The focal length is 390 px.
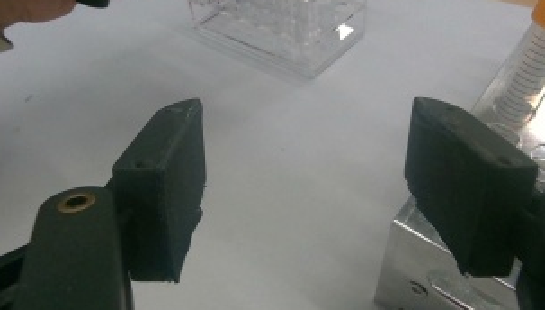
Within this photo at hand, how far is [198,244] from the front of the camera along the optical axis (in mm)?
231

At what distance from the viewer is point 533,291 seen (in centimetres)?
7.0

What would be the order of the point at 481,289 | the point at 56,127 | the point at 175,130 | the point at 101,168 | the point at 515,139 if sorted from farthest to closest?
the point at 56,127
the point at 101,168
the point at 515,139
the point at 481,289
the point at 175,130

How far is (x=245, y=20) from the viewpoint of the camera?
0.340 metres

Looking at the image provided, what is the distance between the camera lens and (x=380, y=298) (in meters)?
0.193

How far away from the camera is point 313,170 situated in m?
0.260

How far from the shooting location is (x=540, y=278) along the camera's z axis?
6.9 cm

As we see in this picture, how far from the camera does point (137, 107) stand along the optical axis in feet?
1.048

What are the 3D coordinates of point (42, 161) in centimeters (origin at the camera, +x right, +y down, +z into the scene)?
(-16.8, 0.4, 28.7)

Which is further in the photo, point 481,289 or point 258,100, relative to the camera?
point 258,100

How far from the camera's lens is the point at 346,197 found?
24.3cm

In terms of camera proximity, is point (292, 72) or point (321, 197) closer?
point (321, 197)

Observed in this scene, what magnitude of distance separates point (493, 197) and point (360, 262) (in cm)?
14.9

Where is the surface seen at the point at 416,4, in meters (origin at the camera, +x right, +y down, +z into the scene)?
(0.149, -0.155, 0.392)

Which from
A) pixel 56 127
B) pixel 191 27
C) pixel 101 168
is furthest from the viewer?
pixel 191 27

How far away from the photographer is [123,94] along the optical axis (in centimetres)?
33.2

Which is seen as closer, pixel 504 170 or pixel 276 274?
pixel 504 170

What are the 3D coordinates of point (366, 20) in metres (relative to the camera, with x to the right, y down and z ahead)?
(0.093, -0.133, 0.380)

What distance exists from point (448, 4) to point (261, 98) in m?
0.228

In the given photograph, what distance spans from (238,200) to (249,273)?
0.160 ft

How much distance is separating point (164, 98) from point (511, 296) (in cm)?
27.6

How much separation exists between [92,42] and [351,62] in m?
0.263

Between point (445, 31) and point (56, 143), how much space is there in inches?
13.68
